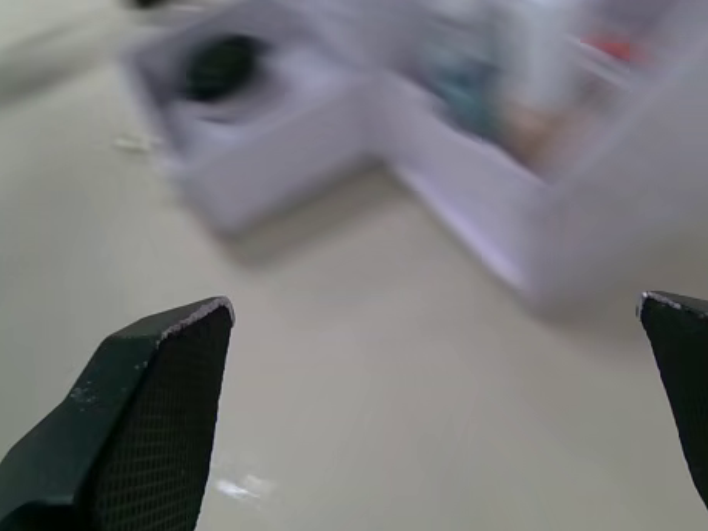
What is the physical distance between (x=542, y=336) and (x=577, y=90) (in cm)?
9.9

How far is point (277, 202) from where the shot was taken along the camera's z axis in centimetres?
32.4

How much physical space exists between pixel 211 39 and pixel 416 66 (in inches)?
6.19

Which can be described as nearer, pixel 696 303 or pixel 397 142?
pixel 696 303

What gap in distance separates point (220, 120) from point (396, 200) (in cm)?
12.8

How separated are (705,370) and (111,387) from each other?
7.6 cm

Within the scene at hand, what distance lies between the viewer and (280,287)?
0.296m

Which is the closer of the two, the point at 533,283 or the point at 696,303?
the point at 696,303

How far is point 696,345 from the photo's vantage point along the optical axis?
0.084 metres

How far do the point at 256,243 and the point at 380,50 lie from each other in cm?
11.6

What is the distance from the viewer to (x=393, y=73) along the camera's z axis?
0.271 m

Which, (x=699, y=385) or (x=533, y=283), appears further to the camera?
(x=533, y=283)

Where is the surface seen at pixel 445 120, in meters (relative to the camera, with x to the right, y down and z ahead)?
(0.040, -0.064, 0.264)

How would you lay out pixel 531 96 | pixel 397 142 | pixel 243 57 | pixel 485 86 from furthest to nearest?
pixel 243 57, pixel 397 142, pixel 485 86, pixel 531 96

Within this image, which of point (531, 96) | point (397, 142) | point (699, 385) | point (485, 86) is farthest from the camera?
point (397, 142)

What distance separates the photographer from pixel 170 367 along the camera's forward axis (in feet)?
0.246

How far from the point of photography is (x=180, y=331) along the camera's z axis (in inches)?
3.15

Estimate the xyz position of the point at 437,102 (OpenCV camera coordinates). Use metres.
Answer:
(0.037, -0.072, 0.264)

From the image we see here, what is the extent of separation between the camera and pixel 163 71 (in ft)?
1.242

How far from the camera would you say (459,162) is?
24.9 centimetres

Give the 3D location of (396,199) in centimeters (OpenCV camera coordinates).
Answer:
(2.2, -3.5, 31.5)

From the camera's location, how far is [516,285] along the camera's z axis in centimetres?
25.4

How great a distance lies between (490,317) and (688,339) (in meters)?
0.173
